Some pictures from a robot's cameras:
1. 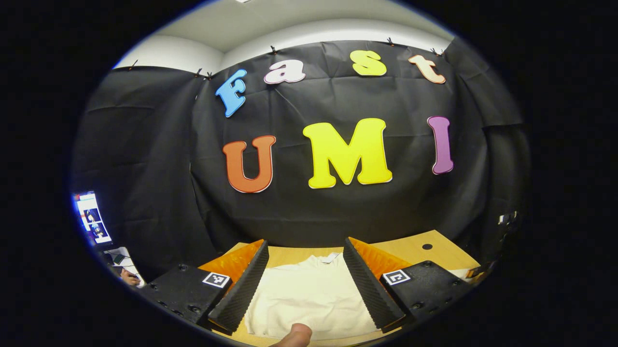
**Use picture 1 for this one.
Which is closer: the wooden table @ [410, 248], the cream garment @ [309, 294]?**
the cream garment

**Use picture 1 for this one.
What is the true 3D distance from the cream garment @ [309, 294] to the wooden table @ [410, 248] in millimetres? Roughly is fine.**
~467 millimetres

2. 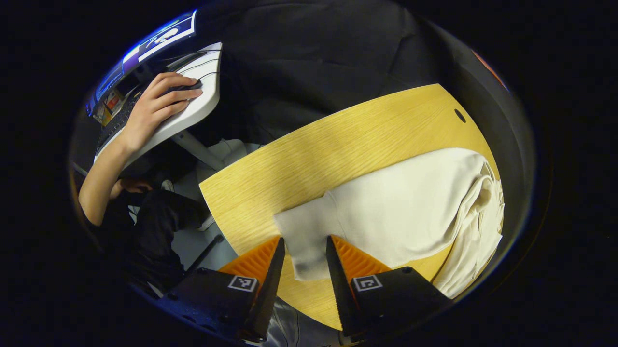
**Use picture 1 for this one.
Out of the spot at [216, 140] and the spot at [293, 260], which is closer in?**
the spot at [293, 260]

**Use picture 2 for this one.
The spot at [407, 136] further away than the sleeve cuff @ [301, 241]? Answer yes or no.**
yes

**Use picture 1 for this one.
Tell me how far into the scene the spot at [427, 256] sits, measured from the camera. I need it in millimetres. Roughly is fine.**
~395 millimetres

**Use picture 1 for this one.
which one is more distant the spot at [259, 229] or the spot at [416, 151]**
the spot at [259, 229]

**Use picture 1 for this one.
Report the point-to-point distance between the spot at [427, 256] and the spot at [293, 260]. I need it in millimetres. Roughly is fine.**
~560 millimetres

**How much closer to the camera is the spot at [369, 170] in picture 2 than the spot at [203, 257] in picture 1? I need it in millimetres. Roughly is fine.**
516 millimetres

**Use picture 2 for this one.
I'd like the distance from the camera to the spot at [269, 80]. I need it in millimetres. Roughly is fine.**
~565 millimetres

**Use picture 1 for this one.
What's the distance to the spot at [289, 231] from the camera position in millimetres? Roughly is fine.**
~658 millimetres

